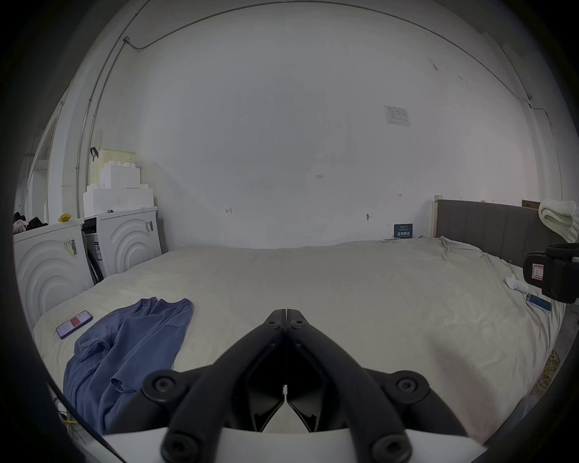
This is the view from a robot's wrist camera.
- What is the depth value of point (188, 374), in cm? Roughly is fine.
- Depth: 5 centimeters.
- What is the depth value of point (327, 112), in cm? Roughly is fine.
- Depth: 105 centimeters.
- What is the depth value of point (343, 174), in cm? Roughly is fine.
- Depth: 113 centimeters.
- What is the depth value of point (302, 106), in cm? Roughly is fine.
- Depth: 105 centimeters.
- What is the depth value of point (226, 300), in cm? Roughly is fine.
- Depth: 51 centimeters.
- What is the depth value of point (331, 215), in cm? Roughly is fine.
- Depth: 118 centimeters.
